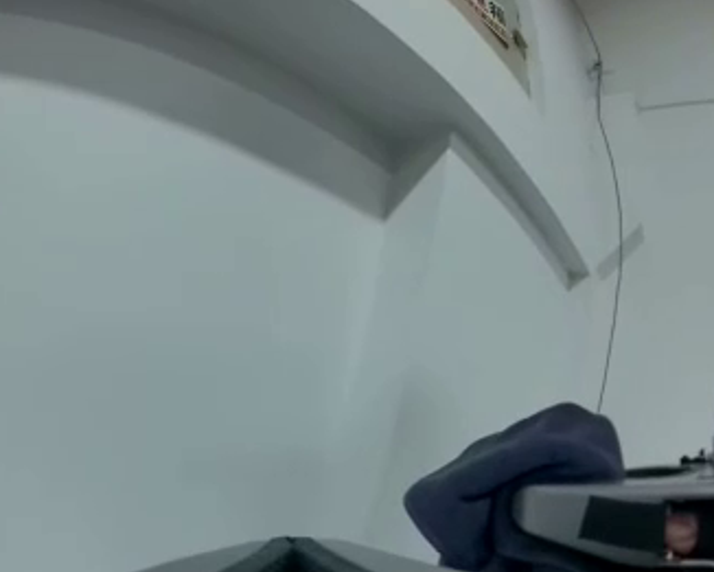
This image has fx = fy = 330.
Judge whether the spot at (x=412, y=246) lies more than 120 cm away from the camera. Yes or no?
No
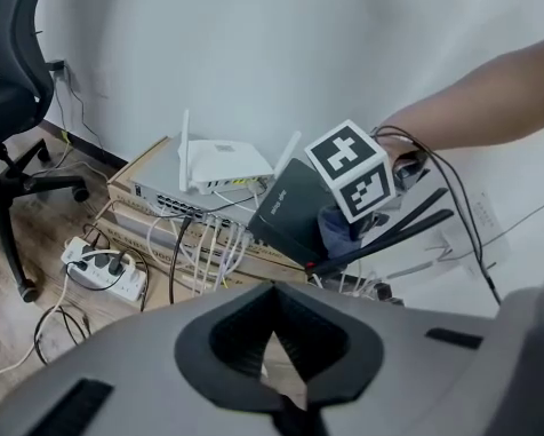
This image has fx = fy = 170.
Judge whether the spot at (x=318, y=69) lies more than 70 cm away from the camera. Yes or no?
No
